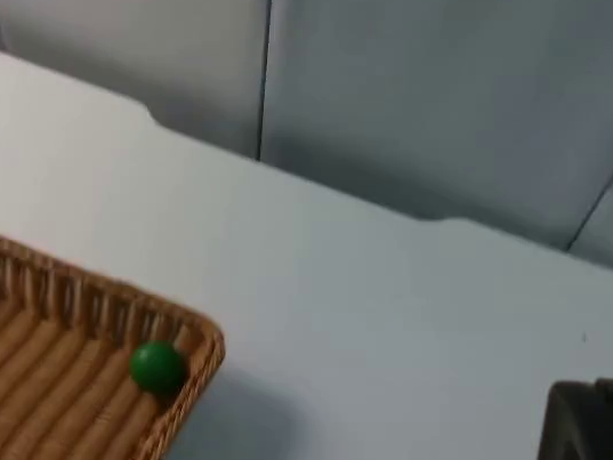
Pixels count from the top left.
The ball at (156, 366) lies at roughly five hundred seventy-four millimetres from the camera.
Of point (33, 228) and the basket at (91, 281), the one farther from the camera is point (33, 228).
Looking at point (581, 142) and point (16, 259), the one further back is point (581, 142).
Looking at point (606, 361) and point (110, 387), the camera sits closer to point (110, 387).
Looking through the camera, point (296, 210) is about seven hundred eighty-five millimetres away.
